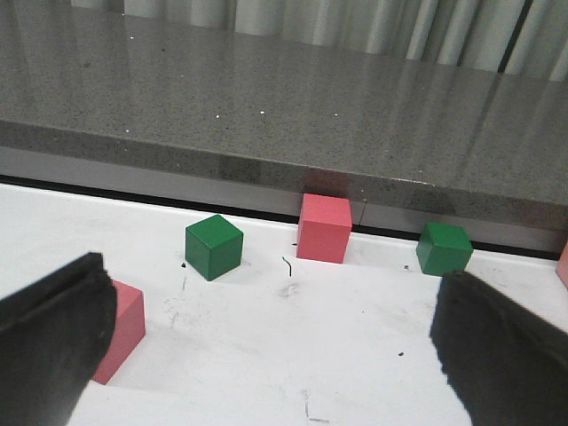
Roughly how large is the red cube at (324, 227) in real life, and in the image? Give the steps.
Actual size: about 8.0 cm
Edges: (320, 260), (329, 197)
Size in pixels = sqrt((329 - 320)^2 + (260 - 197)^2) = 64 px
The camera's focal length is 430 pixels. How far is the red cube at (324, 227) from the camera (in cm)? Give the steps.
Distance = focal length * actual size / size in pixels = 430 * 8.0 / 64 = 53.8 cm
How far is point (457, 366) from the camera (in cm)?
9.1
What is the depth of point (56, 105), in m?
0.596
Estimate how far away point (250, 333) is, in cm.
43.8
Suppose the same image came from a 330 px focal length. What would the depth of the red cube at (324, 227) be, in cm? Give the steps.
Distance = focal length * actual size / size in pixels = 330 * 8.0 / 64 = 41.2 cm
